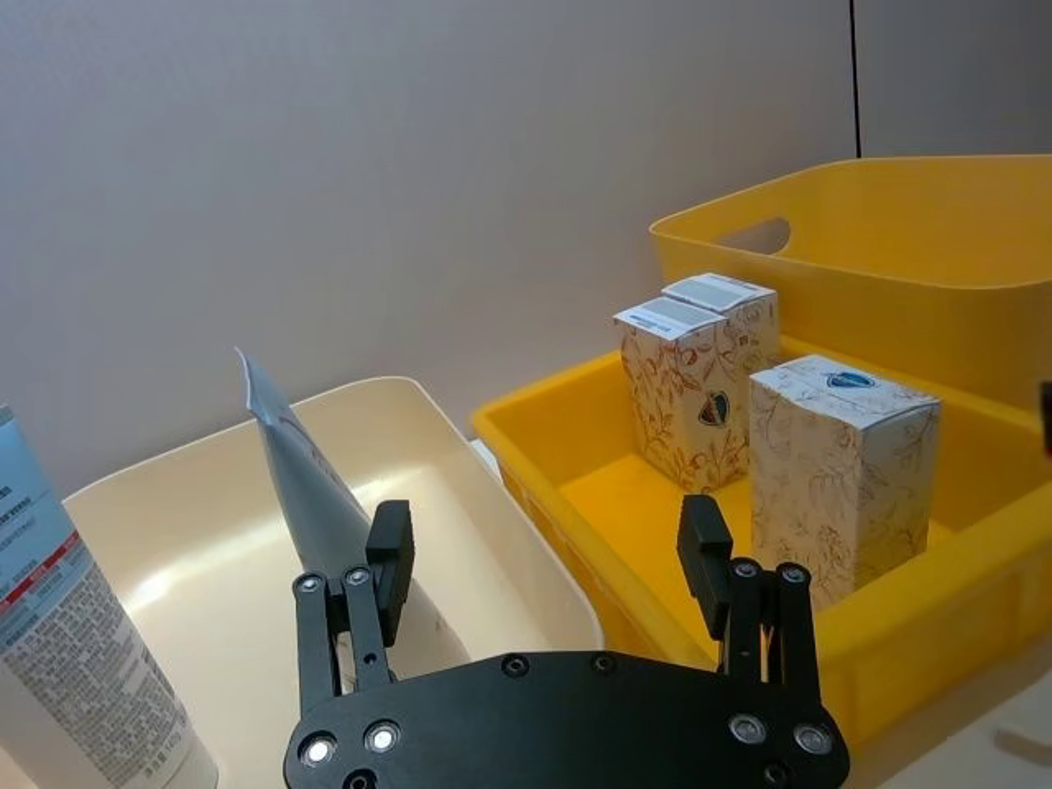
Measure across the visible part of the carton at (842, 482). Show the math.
True size ≈ 6.8 cm
Edge pixels: (752, 478), (931, 486)
Size in pixels = √((931 - 752)² + (486 - 478)²) = 179 px
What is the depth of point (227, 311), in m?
0.428
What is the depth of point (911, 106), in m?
0.567
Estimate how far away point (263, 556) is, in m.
0.434
